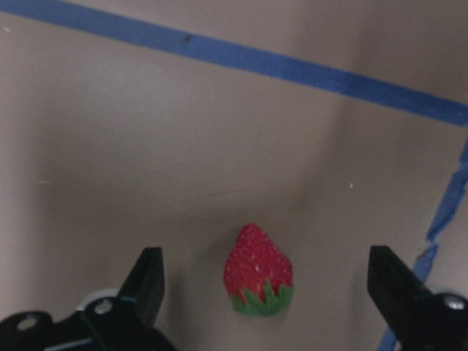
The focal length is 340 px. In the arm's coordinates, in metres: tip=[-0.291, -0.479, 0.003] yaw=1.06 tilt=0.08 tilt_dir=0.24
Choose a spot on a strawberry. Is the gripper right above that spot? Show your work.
Strawberry: pixel (257, 268)
Spot straight below the gripper: (264, 257)
Offset right in the image ≈ -0.004 m
Offset up in the image ≈ 0.001 m
Image right, in the arm's axes = (cos(yaw), sin(yaw)) = (cos(1.06), sin(1.06)) = (0.489, 0.872)
Image up, in the arm's axes = (-sin(yaw), cos(yaw)) = (-0.872, 0.489)
Move = offset right × image right + offset up × image up = -0.004 × (0.489, 0.872) + 0.001 × (-0.872, 0.489) = (-0.003, -0.003) m
Target = tip + move = (-0.291, -0.479) + (-0.003, -0.003) = (-0.294, -0.482) m
Length of the move = √((-0.003)² + (-0.003)²) = 0.004 m
Lined up (within 0.02 m)? 0.004 < 0.02, so yes
